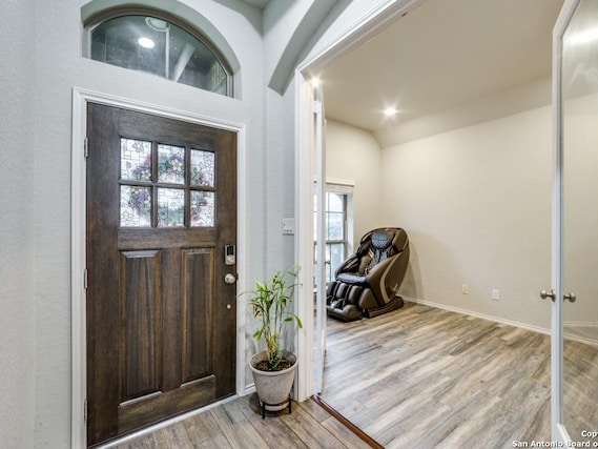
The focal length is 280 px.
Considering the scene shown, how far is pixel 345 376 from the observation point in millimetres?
2198

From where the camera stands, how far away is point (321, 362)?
209cm

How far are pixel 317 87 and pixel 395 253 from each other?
263 cm

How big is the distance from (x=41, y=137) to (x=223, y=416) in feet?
6.04

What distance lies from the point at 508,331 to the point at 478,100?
2.75m

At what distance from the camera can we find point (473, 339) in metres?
2.86

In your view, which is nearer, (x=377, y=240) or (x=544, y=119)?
(x=544, y=119)

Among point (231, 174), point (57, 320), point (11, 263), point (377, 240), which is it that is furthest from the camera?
point (377, 240)

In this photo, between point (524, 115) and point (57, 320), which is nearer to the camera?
point (57, 320)

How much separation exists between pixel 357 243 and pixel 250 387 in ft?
9.59

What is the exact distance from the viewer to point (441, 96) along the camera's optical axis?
3.27 metres

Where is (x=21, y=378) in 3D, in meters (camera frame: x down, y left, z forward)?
(0.62, 1.11, 1.17)

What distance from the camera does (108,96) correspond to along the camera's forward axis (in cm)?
155

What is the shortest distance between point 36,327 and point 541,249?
14.0 ft

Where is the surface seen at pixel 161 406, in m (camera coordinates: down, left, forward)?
(1.09, 0.82, 1.70)

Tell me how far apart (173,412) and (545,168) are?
4.08 metres

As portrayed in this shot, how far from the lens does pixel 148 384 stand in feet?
5.47

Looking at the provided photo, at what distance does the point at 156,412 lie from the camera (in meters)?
1.69

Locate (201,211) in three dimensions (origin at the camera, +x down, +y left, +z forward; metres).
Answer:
(-0.08, 0.63, 1.83)

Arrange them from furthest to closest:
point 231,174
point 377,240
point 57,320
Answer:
point 377,240
point 231,174
point 57,320

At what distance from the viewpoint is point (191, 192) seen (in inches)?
70.7

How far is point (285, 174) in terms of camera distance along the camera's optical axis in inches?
79.8

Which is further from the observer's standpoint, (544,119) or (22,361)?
(544,119)
